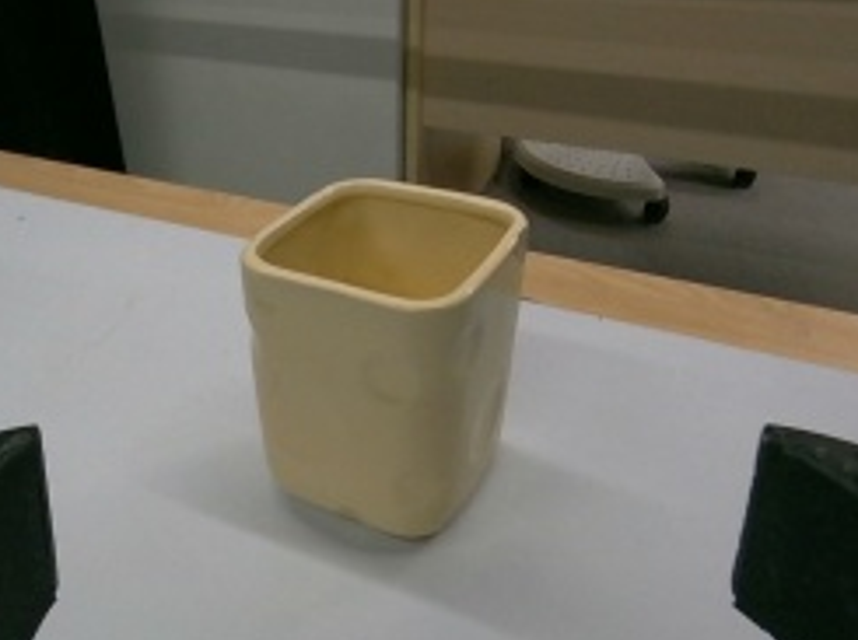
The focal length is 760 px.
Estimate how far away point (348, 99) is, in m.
1.52
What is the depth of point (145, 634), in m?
0.27
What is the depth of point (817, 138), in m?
1.20
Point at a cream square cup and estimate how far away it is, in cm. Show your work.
Pixel: (383, 267)
Edges: (350, 519), (392, 183)
Span in pixels = √((392 - 350)² + (519 - 183)²) = 339 px
Physical span ≈ 12.9 cm
Distance from the camera = focal length × physical span / span in pixels = 760 × 12.9 / 339 = 28.9 cm
